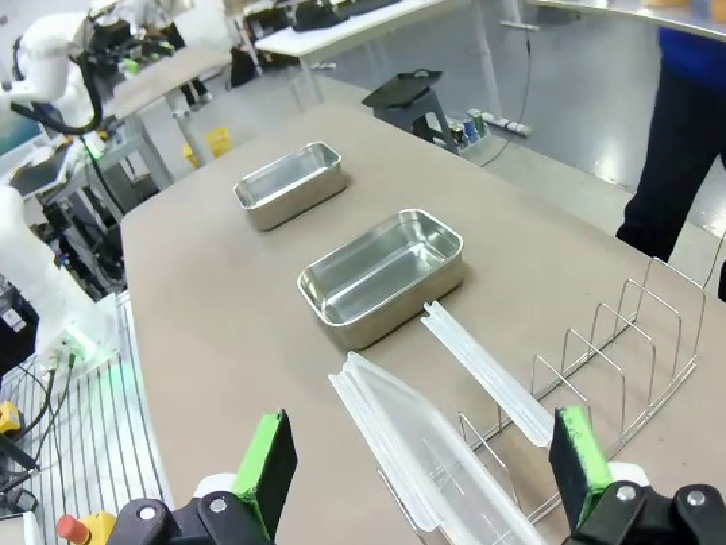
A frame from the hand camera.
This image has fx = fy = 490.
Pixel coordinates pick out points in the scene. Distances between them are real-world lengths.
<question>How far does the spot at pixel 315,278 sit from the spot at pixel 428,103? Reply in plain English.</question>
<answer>The Euclidean distance from the spot at pixel 428,103 to the spot at pixel 315,278 measures 194.5 cm.</answer>
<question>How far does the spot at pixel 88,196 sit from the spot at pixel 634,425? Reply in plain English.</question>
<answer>The Euclidean distance from the spot at pixel 634,425 to the spot at pixel 88,196 measures 299.5 cm.</answer>
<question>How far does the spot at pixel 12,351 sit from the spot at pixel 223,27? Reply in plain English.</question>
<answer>The Euclidean distance from the spot at pixel 223,27 to the spot at pixel 12,351 measures 461.0 cm.</answer>
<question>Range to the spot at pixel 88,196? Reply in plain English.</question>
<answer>From where the picture was taken, the spot at pixel 88,196 is about 260.9 cm away.</answer>
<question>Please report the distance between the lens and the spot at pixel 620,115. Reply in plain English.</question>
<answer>From the lens, the spot at pixel 620,115 is about 235.9 cm away.</answer>
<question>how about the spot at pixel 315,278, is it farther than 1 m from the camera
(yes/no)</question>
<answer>No.</answer>
